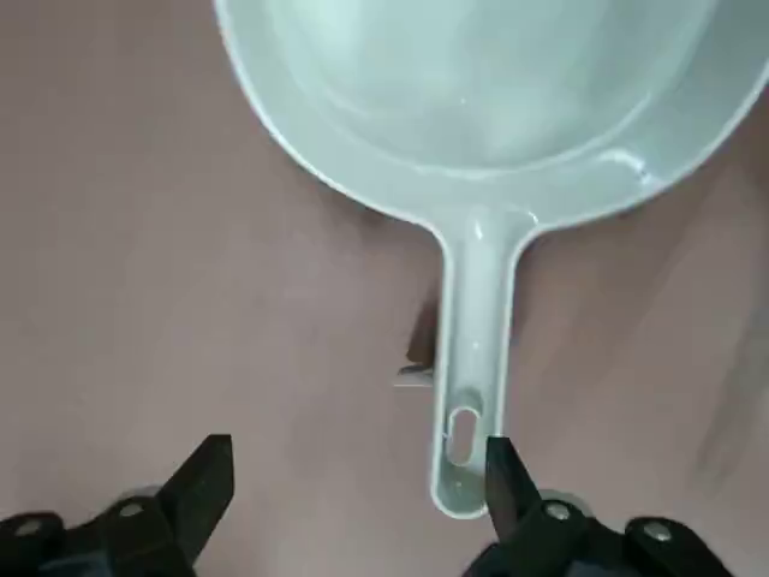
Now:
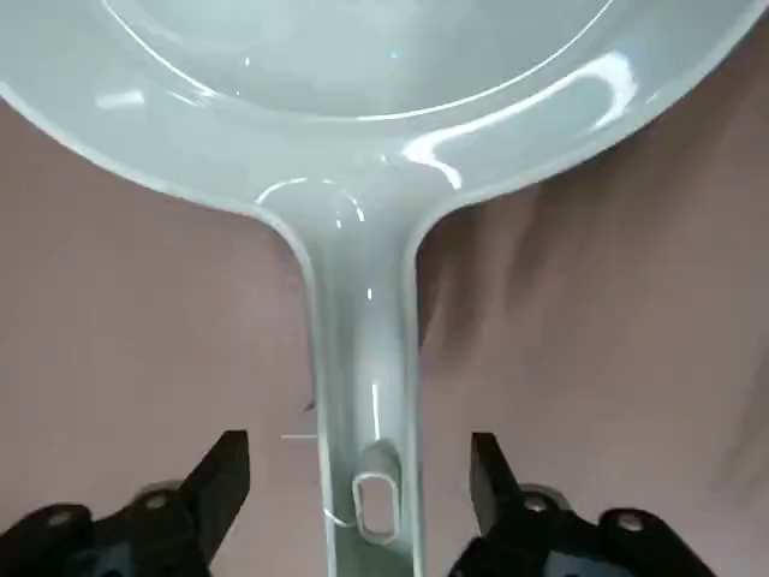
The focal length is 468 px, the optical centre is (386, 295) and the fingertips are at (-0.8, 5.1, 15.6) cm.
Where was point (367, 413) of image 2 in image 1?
[465, 365]
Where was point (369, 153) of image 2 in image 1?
[483, 195]
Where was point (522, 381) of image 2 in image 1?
[553, 363]
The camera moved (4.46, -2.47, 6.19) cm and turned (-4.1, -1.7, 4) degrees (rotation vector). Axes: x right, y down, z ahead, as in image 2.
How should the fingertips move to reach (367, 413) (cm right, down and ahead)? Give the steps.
In image 1: (465, 365)
Lens distortion: small
Without the rotation = (465, 365) rotated by (4.1, 1.7, -4) degrees = (482, 325)
Disparity in x = 482 - 367 = 115 px
Pixels from centre = 482 - 386 = 96 px
Depth = (focal length * move right - pixels from centre * move ahead) / disparity = (468 * 4.46 - 96 * 6.19) / 115 = (2087.28 - 594.24) / 115 = 1493.04 / 115 = 13.0 cm
Right of the camera = (x - centre x) * depth / focal length = (367 - 386) * 13.0 / 468 = -0.5 cm
Down from the camera = (y - centre y) * depth / focal length = (413 - 295) * 13.0 / 468 = 3.3 cm
Offset = (right, down, depth) - fingertips = (-0.5, 3.3, 13.0) - (-0.8, 5.1, 15.6) = (0.3, -1.8, -2.6) cm
Between the fingers? no
